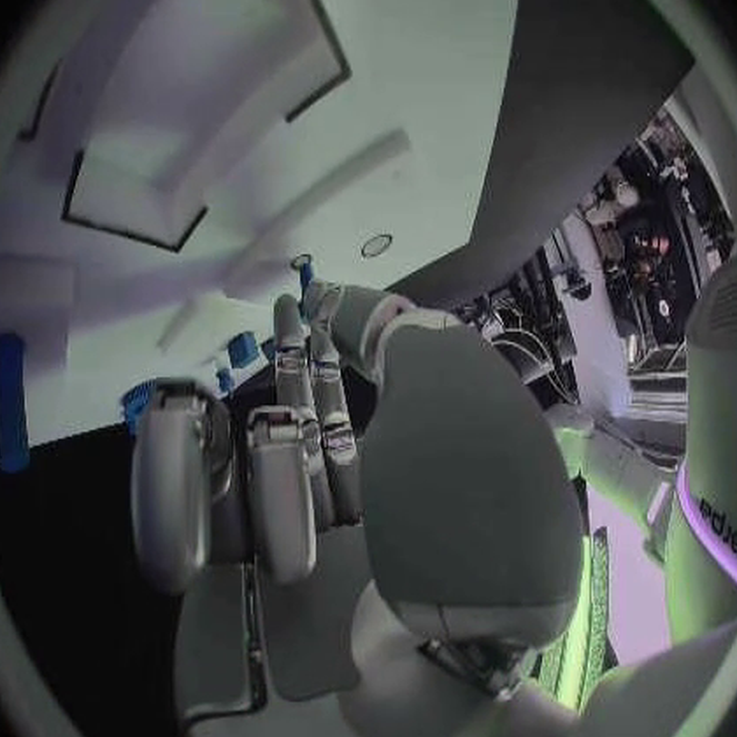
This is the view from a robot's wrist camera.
The range from the camera to pixel <262, 278> is twelve centimetres.
The distance from the camera to pixel <300, 279> exceeds that to pixel <399, 165> by three centimetres.
The distance from the camera to pixel <406, 183> is eleven centimetres.
The scene depth at pixel <176, 358> is fifteen centimetres.
